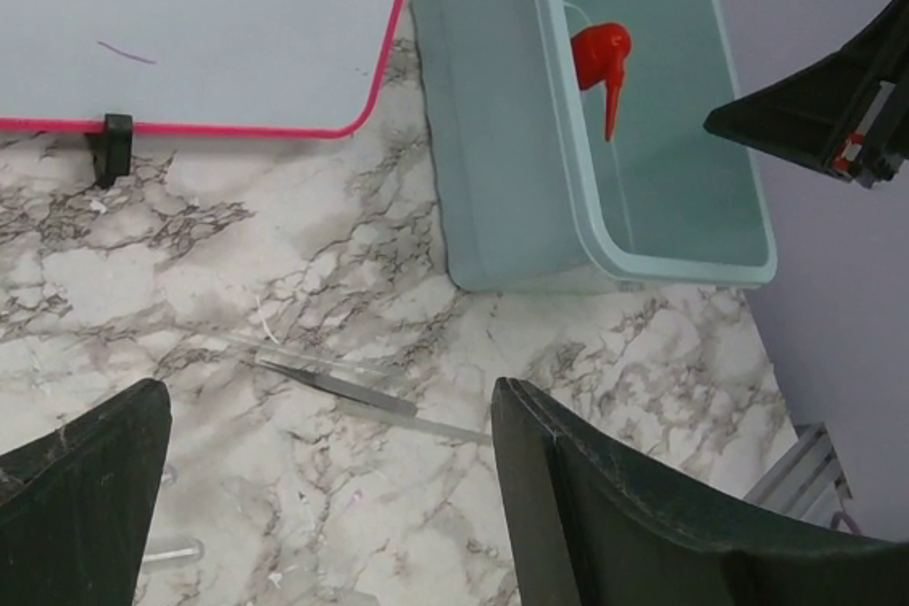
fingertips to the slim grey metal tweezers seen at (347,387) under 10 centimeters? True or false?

False.

